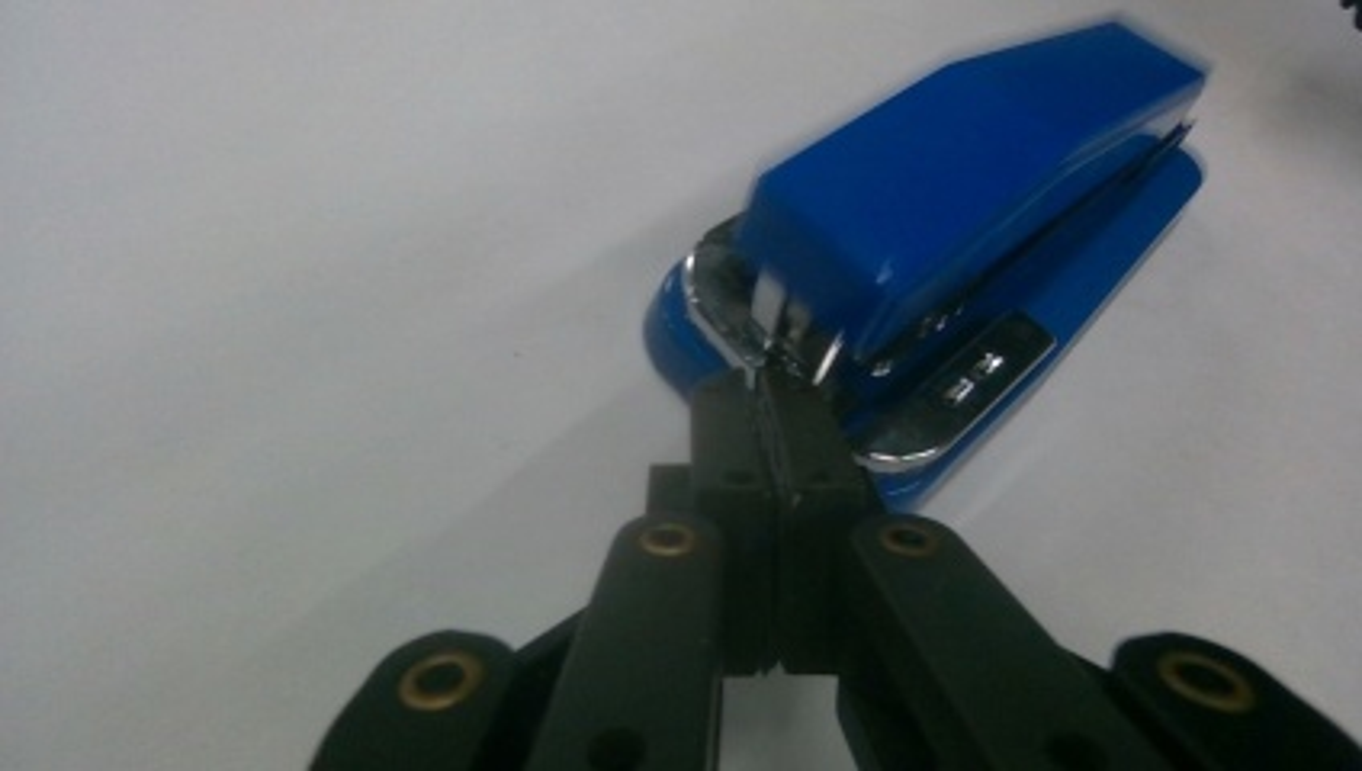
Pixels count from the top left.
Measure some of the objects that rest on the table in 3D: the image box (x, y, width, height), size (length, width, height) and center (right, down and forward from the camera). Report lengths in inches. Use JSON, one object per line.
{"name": "blue stapler", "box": [646, 22, 559, 489], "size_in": [4.9, 2.1, 1.6], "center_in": [2.3, -1.2, 5.1]}

